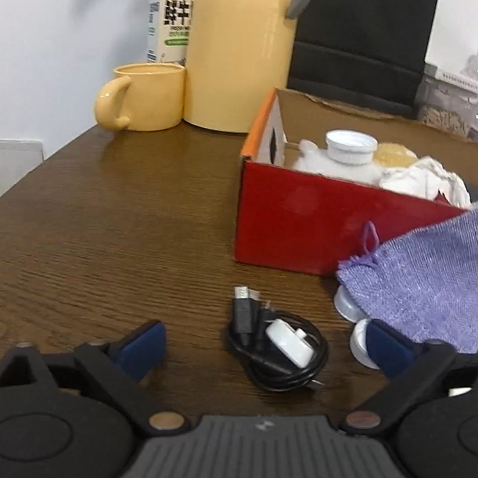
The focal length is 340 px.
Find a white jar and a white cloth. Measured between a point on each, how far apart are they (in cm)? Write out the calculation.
White jar: at (342, 156), depth ≈ 25.0 cm
White cloth: at (430, 180), depth ≈ 24.1 cm
Gap across the image ≈ 7.3 cm
Depth gap = 25.0 - 24.1 = 0.9 cm
Total distance = √(gap across the image² + depth gap²) = √(7.3² + 0.9²) = 7.4 cm
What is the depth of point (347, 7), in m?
0.43
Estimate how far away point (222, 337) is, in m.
0.17
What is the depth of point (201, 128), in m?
0.42
